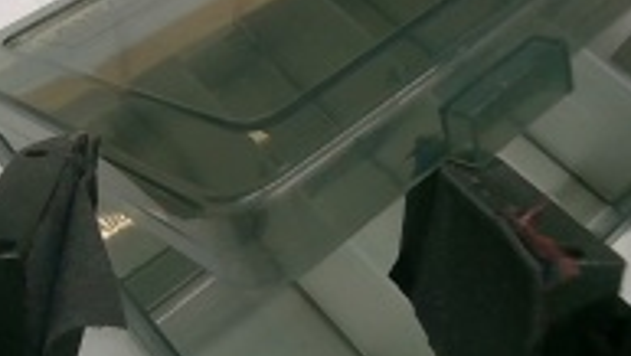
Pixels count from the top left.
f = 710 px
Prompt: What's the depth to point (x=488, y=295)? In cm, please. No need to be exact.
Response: 9 cm

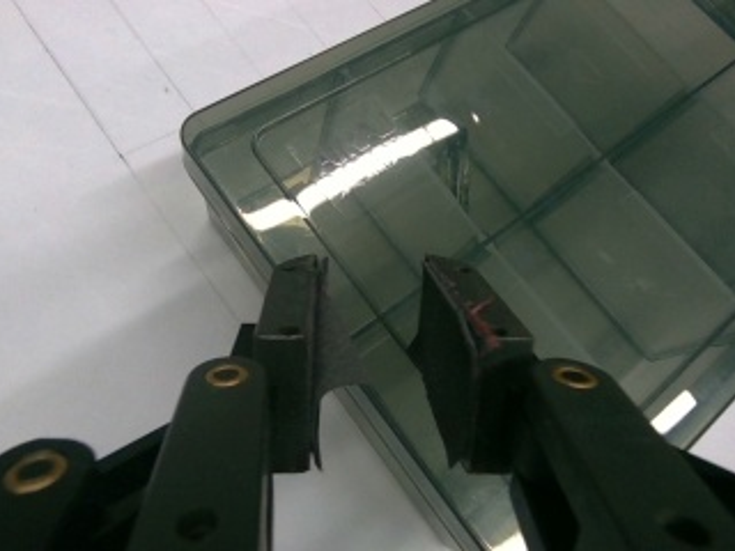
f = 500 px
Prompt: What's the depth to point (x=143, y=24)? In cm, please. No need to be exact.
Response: 18 cm

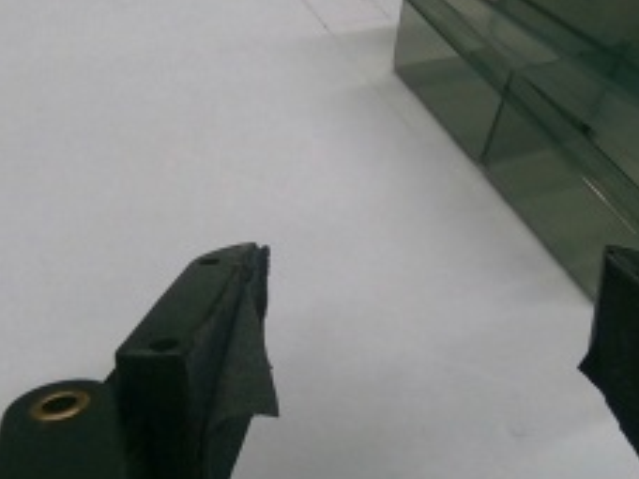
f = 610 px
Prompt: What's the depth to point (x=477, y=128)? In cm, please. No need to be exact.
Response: 20 cm

